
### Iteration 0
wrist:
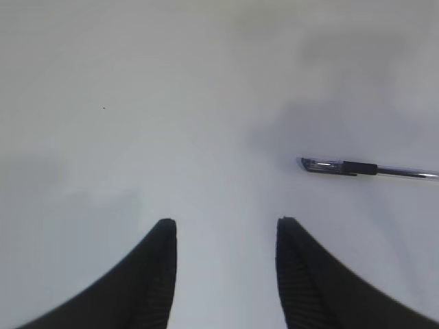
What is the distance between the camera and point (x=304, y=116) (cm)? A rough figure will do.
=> 34
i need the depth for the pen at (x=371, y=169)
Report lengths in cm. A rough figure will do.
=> 31
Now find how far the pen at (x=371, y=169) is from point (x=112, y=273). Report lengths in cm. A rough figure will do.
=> 29

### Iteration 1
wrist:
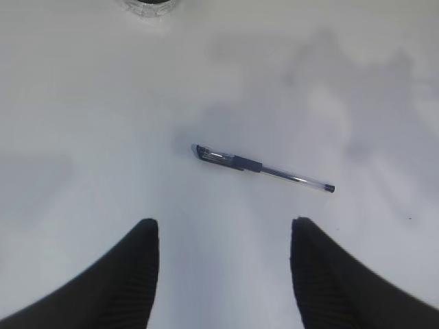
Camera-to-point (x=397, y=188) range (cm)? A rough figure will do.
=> 38
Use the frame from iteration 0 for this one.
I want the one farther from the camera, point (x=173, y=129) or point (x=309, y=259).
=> point (x=173, y=129)
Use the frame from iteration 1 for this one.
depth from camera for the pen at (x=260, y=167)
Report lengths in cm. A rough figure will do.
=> 33
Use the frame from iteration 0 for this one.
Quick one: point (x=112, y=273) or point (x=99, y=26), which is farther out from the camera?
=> point (x=99, y=26)
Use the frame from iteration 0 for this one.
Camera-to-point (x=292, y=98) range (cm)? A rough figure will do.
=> 35
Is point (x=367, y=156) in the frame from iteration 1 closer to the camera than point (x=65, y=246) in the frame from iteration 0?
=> No.
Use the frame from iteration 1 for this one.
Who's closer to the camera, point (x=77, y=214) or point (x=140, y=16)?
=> point (x=77, y=214)
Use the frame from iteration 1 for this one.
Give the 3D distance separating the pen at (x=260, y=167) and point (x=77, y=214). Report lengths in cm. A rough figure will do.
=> 17
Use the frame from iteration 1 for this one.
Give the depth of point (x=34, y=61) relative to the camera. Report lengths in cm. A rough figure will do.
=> 31
